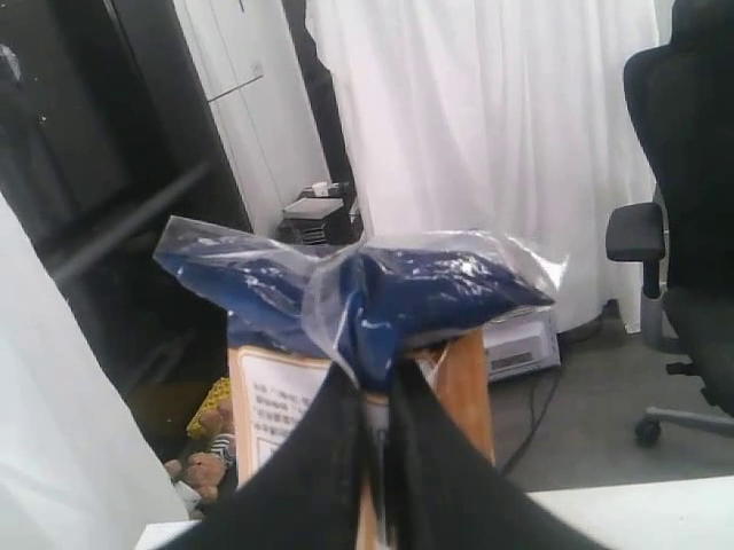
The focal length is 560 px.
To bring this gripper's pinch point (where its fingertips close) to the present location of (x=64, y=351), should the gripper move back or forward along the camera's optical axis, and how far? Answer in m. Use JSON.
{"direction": "forward", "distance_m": 0.570}

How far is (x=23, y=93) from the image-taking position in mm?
1825

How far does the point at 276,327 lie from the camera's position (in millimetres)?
120

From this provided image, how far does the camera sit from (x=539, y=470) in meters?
1.72

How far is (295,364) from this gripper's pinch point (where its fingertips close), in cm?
1.8

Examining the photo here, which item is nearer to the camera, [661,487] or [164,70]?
[661,487]

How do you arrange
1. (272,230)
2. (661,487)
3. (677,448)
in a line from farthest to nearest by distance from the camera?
(272,230) > (677,448) > (661,487)

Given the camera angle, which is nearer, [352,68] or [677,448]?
[677,448]

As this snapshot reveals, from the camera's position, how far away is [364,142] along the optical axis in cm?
218.3

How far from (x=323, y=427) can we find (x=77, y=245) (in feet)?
5.81

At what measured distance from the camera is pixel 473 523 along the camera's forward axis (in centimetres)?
6.3

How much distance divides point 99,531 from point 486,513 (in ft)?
2.57

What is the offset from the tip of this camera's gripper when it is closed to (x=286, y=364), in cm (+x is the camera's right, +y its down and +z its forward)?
(-1.9, -0.7, 0.3)

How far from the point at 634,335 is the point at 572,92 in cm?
96.3

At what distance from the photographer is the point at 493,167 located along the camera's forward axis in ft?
6.74

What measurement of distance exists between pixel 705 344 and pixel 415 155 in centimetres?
123.4

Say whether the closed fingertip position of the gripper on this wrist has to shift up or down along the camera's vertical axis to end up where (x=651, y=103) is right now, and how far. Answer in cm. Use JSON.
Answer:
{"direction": "up", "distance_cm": 35.7}

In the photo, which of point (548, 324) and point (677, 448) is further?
point (548, 324)

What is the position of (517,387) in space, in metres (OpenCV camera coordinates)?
(0.556, 0.509, 2.081)

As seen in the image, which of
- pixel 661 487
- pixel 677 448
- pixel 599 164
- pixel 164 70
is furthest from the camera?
pixel 164 70

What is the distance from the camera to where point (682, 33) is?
4.031 feet

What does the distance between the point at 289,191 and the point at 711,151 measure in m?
2.10

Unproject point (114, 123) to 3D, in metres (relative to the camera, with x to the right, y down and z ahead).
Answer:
(-0.971, -0.486, 2.188)

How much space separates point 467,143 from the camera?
6.699 feet

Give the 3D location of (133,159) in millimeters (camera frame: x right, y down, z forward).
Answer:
(-926, -356, 2258)

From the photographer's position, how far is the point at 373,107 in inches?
83.55

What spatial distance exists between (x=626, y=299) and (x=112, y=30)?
218.0cm
